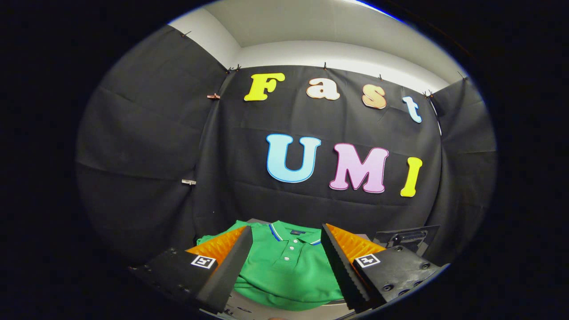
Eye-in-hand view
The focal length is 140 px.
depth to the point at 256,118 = 35 inches
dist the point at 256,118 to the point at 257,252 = 34 inches
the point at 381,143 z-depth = 31 inches
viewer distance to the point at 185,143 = 28 inches
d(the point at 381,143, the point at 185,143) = 49 inches
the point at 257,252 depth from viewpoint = 11 inches
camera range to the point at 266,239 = 14 inches
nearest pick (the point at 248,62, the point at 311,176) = the point at 311,176
